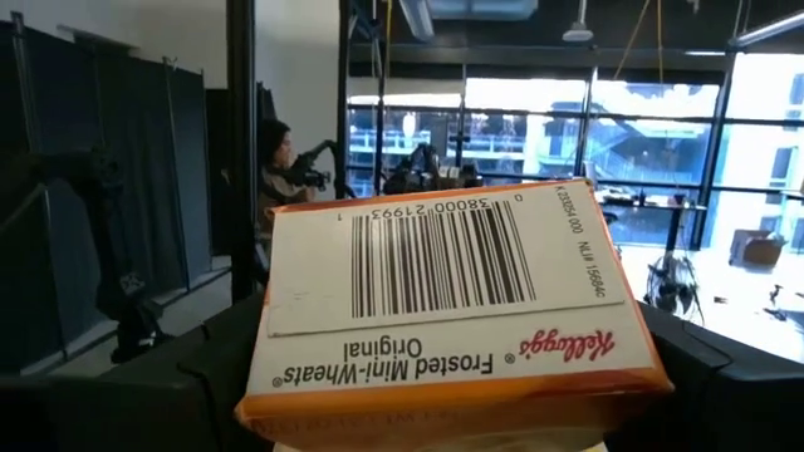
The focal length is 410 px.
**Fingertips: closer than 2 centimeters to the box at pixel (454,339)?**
No

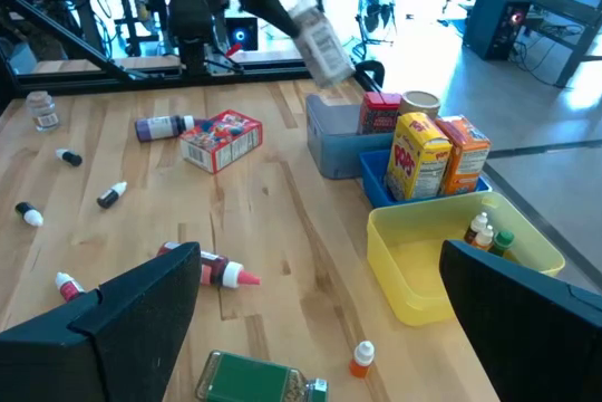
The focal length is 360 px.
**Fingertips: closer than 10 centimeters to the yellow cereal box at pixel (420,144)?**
No

